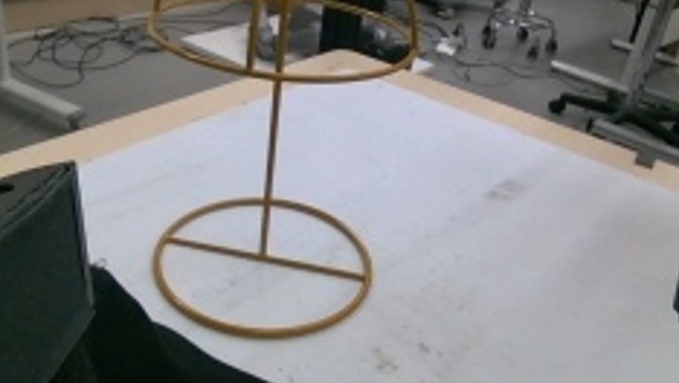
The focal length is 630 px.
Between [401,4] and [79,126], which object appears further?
[401,4]

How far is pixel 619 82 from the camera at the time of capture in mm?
2851

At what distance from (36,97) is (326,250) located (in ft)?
5.629

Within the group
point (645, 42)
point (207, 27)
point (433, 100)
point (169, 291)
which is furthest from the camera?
point (207, 27)

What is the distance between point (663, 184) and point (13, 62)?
89.49 inches

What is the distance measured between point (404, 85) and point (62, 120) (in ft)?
4.457

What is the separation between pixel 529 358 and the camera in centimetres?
41.9

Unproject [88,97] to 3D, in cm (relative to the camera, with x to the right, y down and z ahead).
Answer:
(-85.5, -32.2, 210.0)

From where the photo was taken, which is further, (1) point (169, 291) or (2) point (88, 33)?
(2) point (88, 33)

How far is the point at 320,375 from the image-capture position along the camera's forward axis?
1.256ft

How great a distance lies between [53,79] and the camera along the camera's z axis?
2185 mm

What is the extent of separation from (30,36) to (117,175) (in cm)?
234.7

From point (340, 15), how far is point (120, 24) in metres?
1.588

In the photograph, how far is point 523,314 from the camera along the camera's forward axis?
17.89 inches

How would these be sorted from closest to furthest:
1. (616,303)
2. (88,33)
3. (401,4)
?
(616,303), (88,33), (401,4)

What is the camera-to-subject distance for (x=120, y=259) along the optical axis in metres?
0.450

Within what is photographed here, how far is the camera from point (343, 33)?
1.589 m

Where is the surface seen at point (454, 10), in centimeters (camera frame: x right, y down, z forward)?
(66.9, -106.4, 365.4)

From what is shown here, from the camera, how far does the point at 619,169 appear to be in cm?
68.1

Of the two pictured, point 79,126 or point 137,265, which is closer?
point 137,265

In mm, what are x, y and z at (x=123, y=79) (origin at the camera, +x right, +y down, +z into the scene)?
(-791, -409, 2258)

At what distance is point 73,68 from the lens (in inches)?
90.14

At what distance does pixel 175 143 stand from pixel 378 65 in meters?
0.406
